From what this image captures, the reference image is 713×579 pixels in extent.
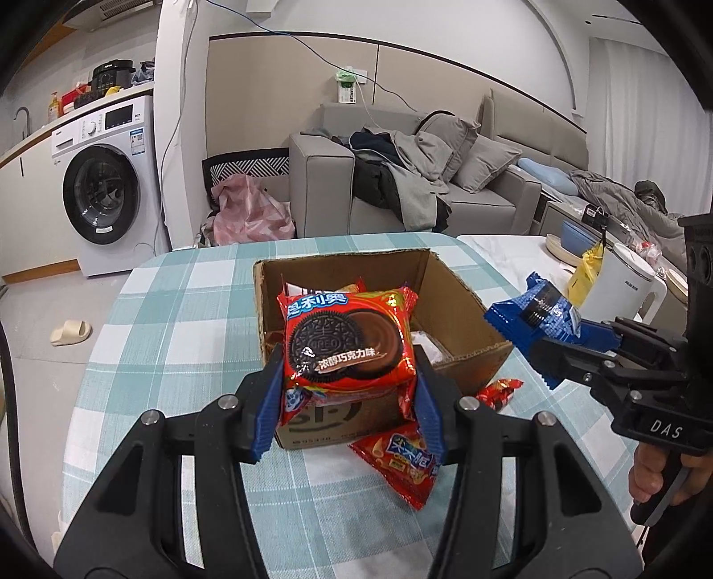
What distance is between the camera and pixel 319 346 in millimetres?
110

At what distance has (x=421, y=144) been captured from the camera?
52.06 inches

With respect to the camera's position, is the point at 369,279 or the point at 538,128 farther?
the point at 538,128

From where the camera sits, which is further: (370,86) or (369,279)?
(370,86)

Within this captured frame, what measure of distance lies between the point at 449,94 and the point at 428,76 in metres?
0.250

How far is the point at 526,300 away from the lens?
0.136 m

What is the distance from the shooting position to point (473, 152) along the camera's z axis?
1452 millimetres

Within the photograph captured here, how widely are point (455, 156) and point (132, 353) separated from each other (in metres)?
1.649

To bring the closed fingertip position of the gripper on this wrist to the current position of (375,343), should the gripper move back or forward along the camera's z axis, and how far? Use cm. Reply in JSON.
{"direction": "back", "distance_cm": 2.0}

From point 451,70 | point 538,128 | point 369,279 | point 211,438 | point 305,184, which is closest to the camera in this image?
point 211,438

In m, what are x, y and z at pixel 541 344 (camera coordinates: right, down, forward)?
(0.104, 0.035, 0.121)

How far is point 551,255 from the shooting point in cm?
87.6

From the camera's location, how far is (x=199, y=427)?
0.207 ft

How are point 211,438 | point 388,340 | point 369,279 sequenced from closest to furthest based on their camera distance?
1. point 211,438
2. point 388,340
3. point 369,279

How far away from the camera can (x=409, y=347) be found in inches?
4.38

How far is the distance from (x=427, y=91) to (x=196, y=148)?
5.477 feet

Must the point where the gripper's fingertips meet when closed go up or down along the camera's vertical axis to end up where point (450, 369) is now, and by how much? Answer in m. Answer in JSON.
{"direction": "down", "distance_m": 0.031}

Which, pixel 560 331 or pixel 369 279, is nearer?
pixel 560 331

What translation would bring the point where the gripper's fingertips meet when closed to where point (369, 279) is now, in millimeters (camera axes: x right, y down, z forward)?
(22, -37, 175)

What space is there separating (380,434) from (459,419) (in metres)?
0.159

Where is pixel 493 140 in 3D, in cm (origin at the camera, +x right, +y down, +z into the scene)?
(125.1, -123.2, 192.8)

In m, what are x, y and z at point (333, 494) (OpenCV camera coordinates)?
(-0.014, 0.183, 0.182)

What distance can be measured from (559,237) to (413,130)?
1.240 m

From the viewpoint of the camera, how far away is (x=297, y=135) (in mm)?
1421

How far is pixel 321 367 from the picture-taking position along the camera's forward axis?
10.4 centimetres

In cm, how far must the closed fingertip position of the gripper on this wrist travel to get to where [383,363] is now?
2.8

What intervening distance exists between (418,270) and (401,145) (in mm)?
1223
